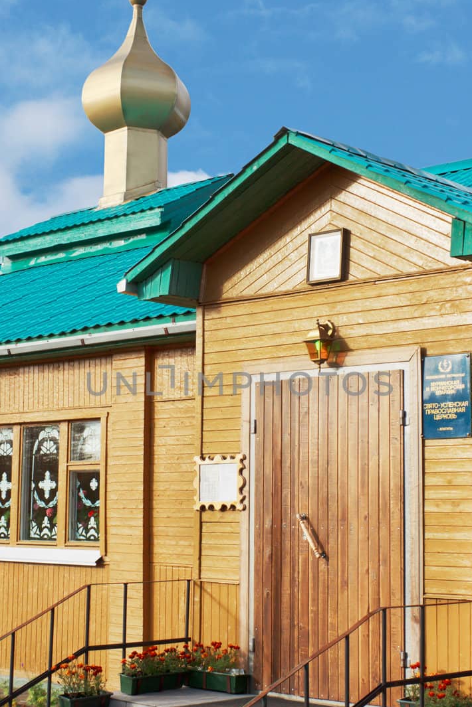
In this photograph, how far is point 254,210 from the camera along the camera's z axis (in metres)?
9.32

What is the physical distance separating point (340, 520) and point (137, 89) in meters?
10.2

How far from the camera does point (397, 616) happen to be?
26.3 feet

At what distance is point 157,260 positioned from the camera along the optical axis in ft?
31.3

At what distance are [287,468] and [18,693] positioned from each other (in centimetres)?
267

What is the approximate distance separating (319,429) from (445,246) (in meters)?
1.73

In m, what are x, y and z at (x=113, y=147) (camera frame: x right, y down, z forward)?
(-1.87, -3.15, 17.22)

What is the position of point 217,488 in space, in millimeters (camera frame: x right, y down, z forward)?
(-154, 1135, 9405)

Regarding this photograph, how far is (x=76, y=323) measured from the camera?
1168cm

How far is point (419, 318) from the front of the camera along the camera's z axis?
8179mm

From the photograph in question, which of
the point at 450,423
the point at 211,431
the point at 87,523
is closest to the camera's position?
the point at 450,423

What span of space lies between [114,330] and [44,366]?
148 cm

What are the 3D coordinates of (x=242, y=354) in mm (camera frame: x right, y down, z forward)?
(53, 12, 9424)

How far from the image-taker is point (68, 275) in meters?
14.9

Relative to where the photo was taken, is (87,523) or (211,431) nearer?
(211,431)

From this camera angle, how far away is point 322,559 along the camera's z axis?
8550 millimetres

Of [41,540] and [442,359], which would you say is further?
[41,540]

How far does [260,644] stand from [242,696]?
420mm

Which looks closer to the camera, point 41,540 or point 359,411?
point 359,411

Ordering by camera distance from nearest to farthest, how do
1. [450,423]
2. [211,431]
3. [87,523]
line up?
1. [450,423]
2. [211,431]
3. [87,523]

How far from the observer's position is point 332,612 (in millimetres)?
8439

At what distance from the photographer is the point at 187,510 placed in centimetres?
1060

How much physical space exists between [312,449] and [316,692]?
186 cm
